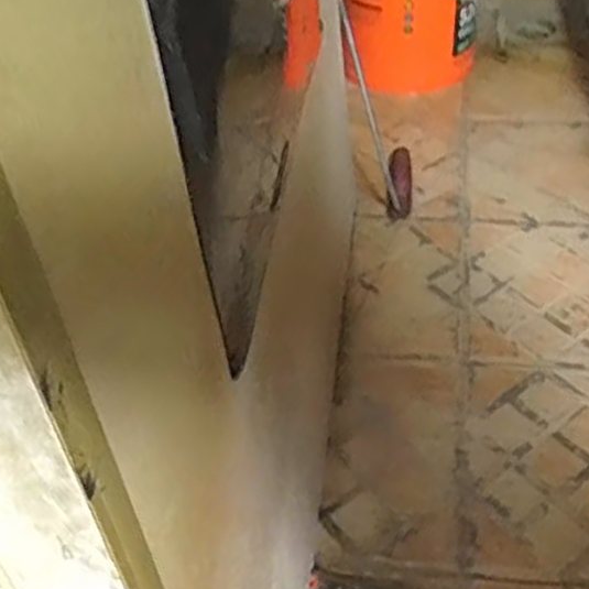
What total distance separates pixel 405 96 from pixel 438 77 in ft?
0.147

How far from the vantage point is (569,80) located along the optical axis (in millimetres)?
1057

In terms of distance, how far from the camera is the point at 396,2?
96.0 cm

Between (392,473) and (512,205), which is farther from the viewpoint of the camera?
(512,205)

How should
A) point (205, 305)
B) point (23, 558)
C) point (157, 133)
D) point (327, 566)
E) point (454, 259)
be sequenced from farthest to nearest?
point (454, 259) > point (327, 566) > point (205, 305) > point (157, 133) > point (23, 558)

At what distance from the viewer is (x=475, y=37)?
40.49 inches

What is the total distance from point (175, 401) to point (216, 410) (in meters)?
0.045

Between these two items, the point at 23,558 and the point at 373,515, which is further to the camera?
the point at 373,515

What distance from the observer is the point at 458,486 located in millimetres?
610

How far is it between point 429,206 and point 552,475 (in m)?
0.340

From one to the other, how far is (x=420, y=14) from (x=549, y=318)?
42.2cm

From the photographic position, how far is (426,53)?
992mm

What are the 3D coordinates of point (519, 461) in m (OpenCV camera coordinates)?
(0.167, 0.124, 0.623)

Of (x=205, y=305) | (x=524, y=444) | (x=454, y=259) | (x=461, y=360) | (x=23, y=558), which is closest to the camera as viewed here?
(x=23, y=558)

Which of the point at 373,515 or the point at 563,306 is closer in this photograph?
the point at 373,515

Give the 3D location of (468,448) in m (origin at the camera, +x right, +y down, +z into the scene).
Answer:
(0.131, 0.116, 0.633)

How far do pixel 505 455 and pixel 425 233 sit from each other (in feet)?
0.918

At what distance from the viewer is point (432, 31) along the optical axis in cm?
97.8

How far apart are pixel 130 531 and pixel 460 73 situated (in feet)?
2.943

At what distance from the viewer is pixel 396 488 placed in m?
0.612

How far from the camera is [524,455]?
24.64 inches

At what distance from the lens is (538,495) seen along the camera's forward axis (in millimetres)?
600

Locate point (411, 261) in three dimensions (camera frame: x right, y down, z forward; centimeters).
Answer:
(11.1, -3.1, 80.5)
